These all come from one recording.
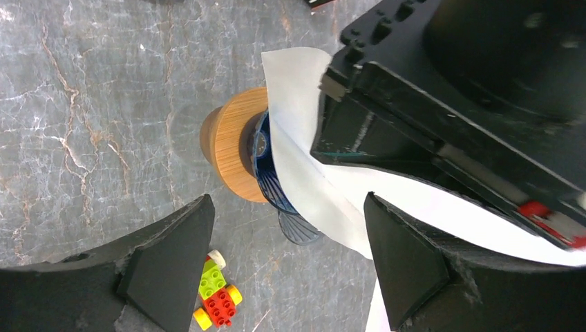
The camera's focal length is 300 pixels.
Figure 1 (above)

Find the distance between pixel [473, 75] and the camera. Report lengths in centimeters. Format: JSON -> {"value_cm": 8.4}
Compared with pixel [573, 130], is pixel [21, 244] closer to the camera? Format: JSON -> {"value": false}
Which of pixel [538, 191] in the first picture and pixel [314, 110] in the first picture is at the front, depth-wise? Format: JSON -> {"value": "pixel [538, 191] in the first picture"}
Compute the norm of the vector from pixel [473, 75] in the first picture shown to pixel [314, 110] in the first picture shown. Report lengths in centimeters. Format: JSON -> {"value_cm": 8.0}
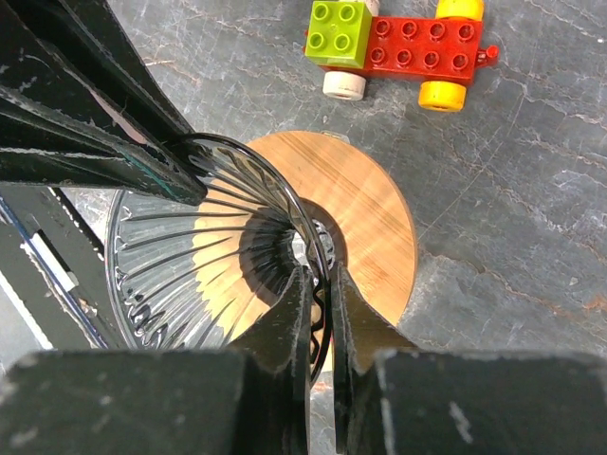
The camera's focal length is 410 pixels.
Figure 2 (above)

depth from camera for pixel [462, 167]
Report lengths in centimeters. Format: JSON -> {"value_cm": 25.6}
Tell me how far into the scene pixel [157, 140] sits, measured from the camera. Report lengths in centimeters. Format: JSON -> {"value_cm": 13.9}
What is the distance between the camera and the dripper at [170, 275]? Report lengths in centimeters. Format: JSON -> {"value_cm": 19.5}
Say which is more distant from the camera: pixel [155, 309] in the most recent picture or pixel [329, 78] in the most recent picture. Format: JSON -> {"value": "pixel [329, 78] in the most recent picture"}
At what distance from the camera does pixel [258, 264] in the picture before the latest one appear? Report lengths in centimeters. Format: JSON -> {"value_cm": 45.2}
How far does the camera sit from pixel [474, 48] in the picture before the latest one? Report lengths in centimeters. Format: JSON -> {"value_cm": 8.1}
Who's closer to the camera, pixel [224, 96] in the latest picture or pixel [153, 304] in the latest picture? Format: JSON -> {"value": "pixel [153, 304] in the latest picture"}
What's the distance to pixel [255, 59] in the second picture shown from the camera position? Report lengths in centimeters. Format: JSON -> {"value_cm": 30.8}
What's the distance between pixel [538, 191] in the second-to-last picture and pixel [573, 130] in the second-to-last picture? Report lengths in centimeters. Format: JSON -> {"value_cm": 2.3}
